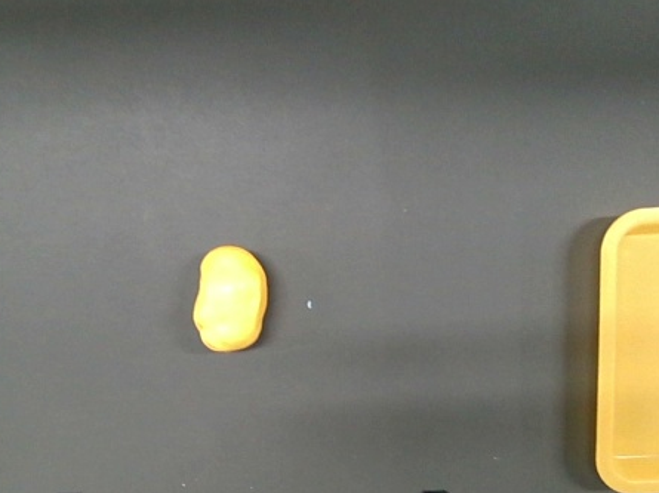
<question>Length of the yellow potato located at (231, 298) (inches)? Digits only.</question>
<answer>3.6</answer>
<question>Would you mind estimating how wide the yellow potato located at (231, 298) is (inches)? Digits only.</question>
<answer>2.3</answer>
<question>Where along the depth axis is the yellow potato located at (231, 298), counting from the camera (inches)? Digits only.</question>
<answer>19.5</answer>
